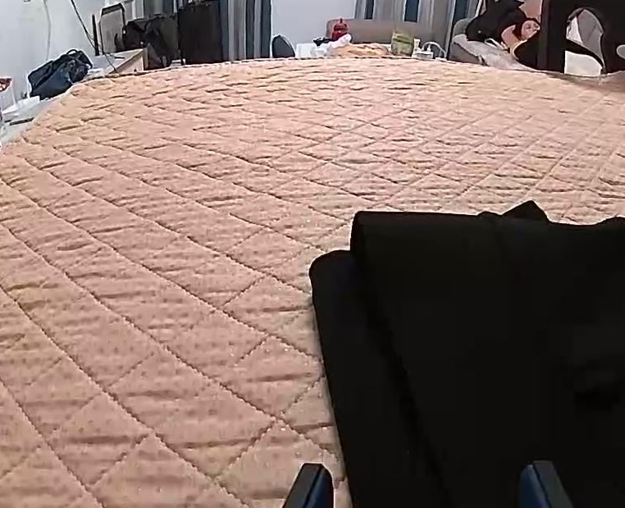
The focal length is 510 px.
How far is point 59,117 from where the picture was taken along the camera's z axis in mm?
505

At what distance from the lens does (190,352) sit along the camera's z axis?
188mm

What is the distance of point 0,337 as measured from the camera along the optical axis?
0.204 meters

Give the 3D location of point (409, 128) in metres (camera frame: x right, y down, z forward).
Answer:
(0.076, -0.105, 0.402)

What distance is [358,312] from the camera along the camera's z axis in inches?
7.31

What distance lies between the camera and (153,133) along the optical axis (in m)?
0.413

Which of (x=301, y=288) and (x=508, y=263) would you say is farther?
(x=301, y=288)

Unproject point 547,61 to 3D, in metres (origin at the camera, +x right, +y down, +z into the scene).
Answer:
(0.351, -0.322, 0.700)

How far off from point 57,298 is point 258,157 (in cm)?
17.2

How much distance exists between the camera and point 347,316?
7.30 inches

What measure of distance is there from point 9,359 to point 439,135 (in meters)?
0.336

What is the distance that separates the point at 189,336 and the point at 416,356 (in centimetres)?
9.1

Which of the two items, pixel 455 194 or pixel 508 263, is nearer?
pixel 508 263

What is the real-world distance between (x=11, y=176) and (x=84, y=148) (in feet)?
0.224

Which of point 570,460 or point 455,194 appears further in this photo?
point 455,194

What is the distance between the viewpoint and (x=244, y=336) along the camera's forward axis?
0.195 metres

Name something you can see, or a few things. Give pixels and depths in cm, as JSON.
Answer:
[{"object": "quilted peach table cover", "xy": [118, 288], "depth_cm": 22.7}]

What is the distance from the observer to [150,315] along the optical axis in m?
0.209
